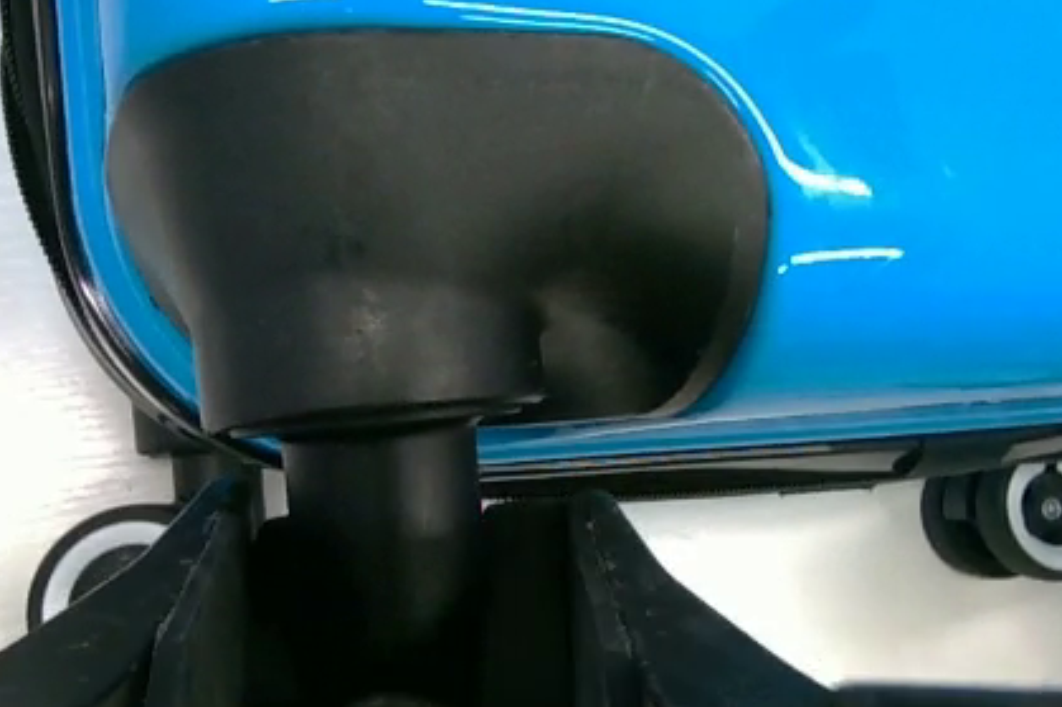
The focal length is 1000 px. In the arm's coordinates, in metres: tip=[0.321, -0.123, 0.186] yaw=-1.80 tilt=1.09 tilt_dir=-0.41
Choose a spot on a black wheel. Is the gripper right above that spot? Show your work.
Black wheel: at (956, 543)
Spot straight below the gripper: (260, 535)
Error right in the image ≈ 0.264 m
Error up in the image ≈ -0.004 m
Image right, in the arm's axes = (cos(yaw), sin(yaw)) = (cos(-1.80), sin(-1.80)) = (-0.227, -0.974)
Image up, in the arm's axes = (-sin(yaw), cos(yaw)) = (0.974, -0.227)
Move = error right × image right + error up × image up = 0.264 × (-0.227, -0.974) + (-0.004) × (0.974, -0.227) = (-0.064, -0.256) m
Goal = tip + move = (0.321, -0.123) + (-0.064, -0.256) = (0.257, -0.379) m
Length of the move = √((-0.064)² + (-0.256)²) = 0.264 m
Lined up (within 0.02 m)? 0.264 ≥ 0.02, so no
